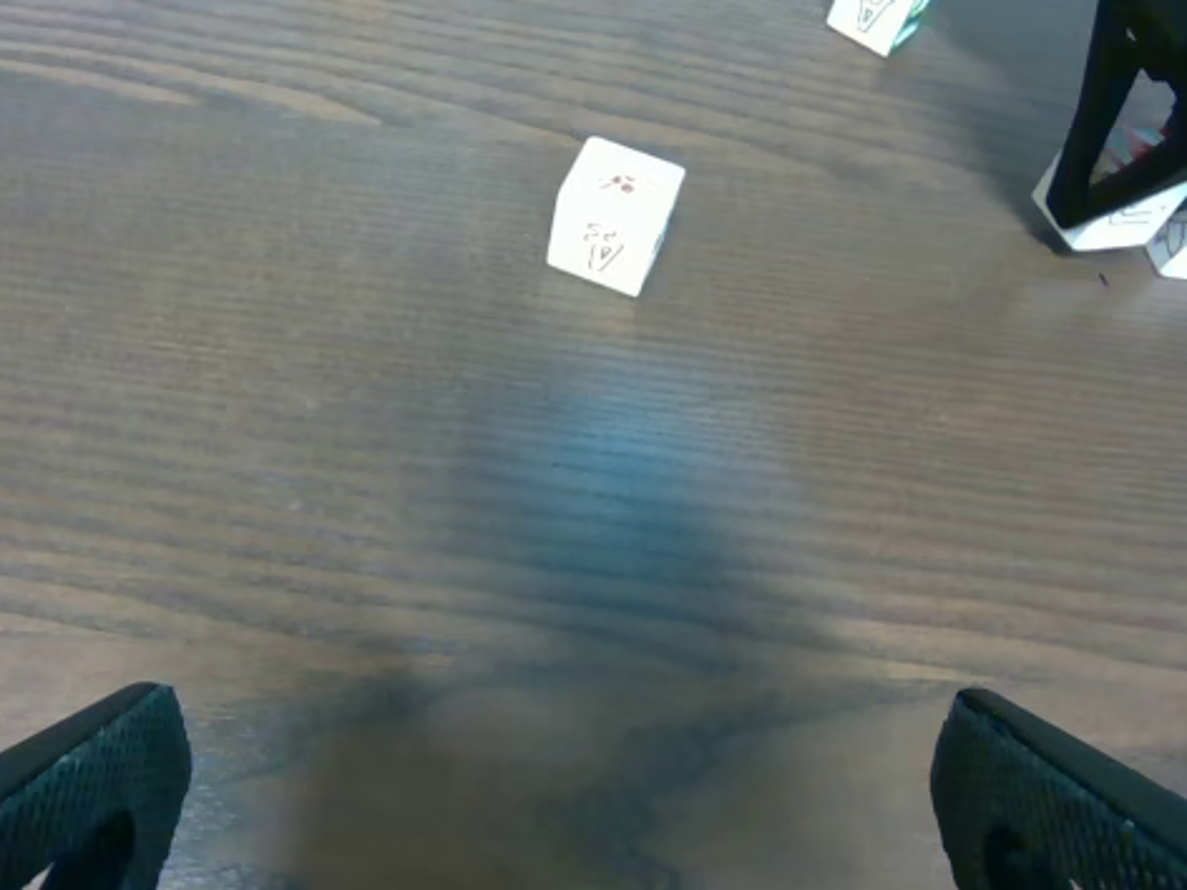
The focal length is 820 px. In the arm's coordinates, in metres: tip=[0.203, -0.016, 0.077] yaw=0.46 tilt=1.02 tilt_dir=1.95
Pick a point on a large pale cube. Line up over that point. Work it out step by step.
Large pale cube: at (1127, 227)
Spot straight below the gripper: (493, 829)
Offset right in the image ≈ 0.201 m
Offset up in the image ≈ 0.186 m
Image right, in the arm's axes = (cos(yaw), sin(yaw)) = (cos(0.46), sin(0.46)) = (0.896, 0.444)
Image up, in the arm's axes = (-sin(yaw), cos(yaw)) = (-0.444, 0.896)
Move = offset right * image right + offset up * image up = 0.201 * (0.896, 0.444) + 0.186 * (-0.444, 0.896) = (0.098, 0.256) m
Target = tip + move = (0.203, -0.016) + (0.098, 0.256) = (0.301, 0.240) m
Distance to move = sqrt(0.098^2 + 0.256^2) = 0.274 m
Lined up to begin with (within 0.02 m)? 0.274 >= 0.02, so no
